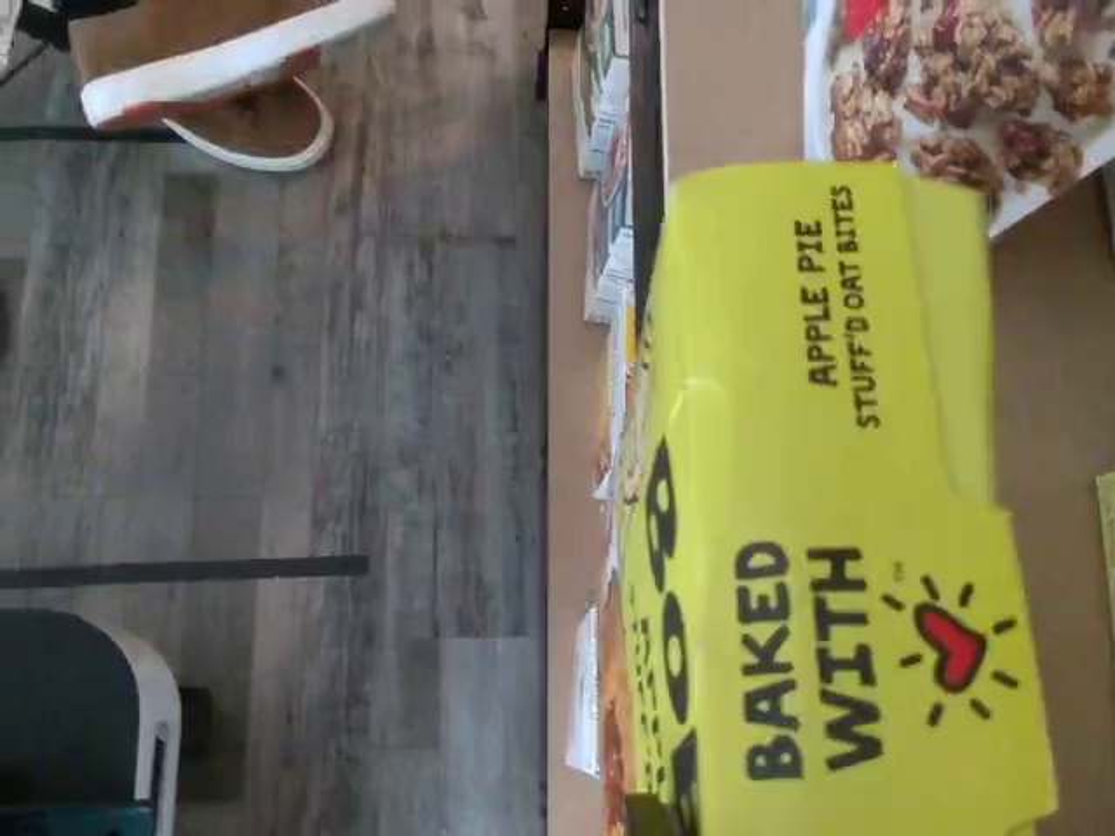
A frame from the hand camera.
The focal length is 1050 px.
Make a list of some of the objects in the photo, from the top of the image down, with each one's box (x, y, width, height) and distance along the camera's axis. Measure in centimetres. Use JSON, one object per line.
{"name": "granola food package", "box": [805, 0, 310, 235], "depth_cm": 25.9}
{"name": "brown shoe", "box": [70, 0, 325, 127], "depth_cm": 98.8}
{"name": "white food box", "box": [573, 0, 58, 179], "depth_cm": 91.7}
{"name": "brown shoe", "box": [164, 78, 170, 94], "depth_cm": 111.4}
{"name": "white food box", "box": [585, 117, 49, 205], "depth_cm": 89.9}
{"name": "white food box", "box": [564, 606, 37, 173], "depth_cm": 80.6}

